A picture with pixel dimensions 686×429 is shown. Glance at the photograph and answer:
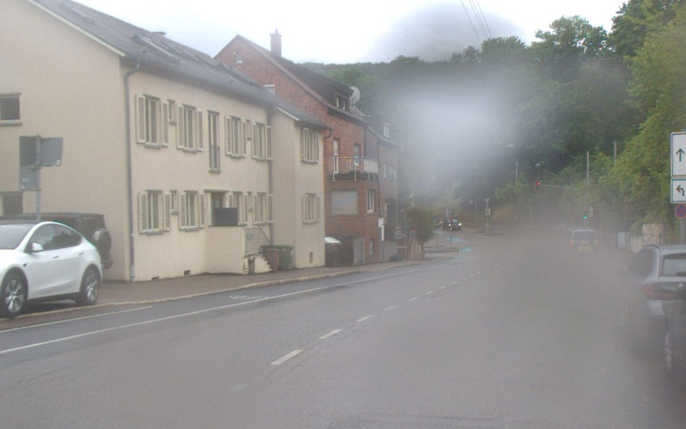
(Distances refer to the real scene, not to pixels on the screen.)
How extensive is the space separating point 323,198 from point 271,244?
8.79m

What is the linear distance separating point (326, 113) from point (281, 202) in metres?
11.7

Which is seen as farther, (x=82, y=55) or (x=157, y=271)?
(x=157, y=271)

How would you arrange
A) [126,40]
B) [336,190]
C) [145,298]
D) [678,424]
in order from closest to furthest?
[678,424]
[145,298]
[126,40]
[336,190]

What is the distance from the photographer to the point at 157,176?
2960 cm

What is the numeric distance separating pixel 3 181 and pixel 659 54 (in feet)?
80.7

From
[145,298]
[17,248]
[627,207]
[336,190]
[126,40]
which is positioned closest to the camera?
[17,248]

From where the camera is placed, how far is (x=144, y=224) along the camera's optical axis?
2848 cm

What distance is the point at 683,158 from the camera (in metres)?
26.4

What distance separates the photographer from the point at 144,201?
2855cm

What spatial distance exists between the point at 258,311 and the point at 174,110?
15.0 m

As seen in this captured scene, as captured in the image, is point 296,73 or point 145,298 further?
point 296,73

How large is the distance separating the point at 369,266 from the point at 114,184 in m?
18.1

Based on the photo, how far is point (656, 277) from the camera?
12.2m

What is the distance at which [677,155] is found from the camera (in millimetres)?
26508

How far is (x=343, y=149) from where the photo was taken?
5455 cm

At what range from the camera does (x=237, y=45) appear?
5228 centimetres

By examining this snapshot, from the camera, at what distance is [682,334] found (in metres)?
10.1

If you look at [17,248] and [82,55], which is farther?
[82,55]

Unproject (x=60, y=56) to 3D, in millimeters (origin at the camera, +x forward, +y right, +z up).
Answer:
(27918, -8515, 4533)

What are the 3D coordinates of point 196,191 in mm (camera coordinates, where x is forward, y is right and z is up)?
(32856, -5250, 792)

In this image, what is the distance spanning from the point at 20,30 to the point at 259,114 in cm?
1298

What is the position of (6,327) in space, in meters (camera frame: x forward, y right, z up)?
(14.59, -5.34, -1.71)
